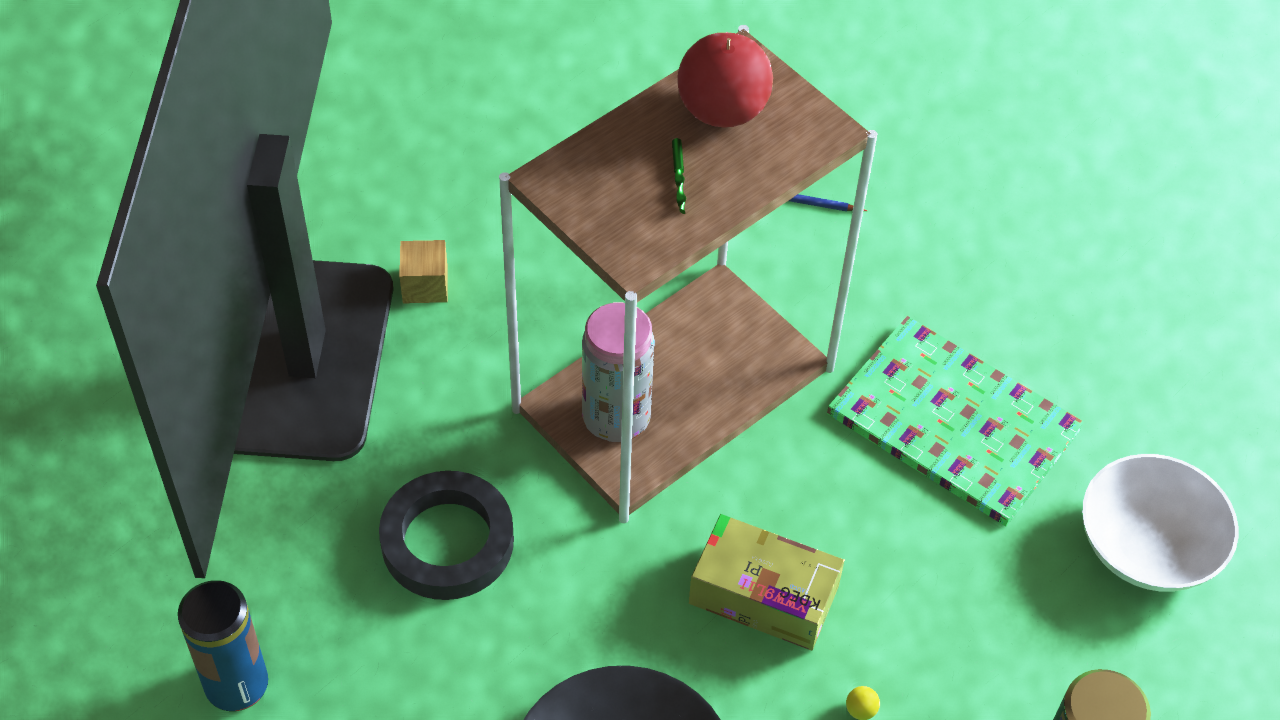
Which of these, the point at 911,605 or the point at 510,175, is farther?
the point at 911,605

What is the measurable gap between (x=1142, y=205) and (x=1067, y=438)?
30.9cm

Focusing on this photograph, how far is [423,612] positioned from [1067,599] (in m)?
0.554

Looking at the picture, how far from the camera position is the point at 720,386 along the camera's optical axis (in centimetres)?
177.3

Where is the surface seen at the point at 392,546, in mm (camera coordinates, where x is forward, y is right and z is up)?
(1656, -212, -160)

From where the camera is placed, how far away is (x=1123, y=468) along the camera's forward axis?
5.598 feet

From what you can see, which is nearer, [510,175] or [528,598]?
[510,175]

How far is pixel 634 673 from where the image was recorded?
1594 millimetres

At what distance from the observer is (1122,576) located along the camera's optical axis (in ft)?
5.384

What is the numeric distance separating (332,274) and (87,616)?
40.2cm

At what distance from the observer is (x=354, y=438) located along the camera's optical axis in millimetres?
1735

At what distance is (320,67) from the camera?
1.824m

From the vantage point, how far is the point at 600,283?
6.087 ft

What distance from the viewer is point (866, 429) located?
1.751m

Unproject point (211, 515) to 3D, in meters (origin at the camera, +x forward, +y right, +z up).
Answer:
(1.519, -0.337, -0.122)

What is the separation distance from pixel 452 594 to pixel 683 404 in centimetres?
27.9

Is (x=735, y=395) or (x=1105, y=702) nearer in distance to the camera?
(x=1105, y=702)
